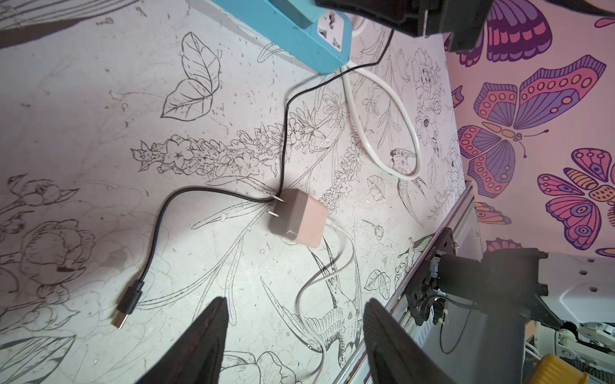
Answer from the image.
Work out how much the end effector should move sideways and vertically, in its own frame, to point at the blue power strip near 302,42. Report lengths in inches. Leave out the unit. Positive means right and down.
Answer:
[0.2, -4.4]
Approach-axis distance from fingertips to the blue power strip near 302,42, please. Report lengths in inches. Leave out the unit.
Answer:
6.8
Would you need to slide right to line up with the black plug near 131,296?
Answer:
No
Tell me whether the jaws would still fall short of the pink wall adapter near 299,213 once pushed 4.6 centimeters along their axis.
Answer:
Yes
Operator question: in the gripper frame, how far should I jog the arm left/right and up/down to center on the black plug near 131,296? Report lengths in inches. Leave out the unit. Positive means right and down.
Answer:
[-3.9, 1.0]
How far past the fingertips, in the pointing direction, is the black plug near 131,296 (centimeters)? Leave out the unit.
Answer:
2.7
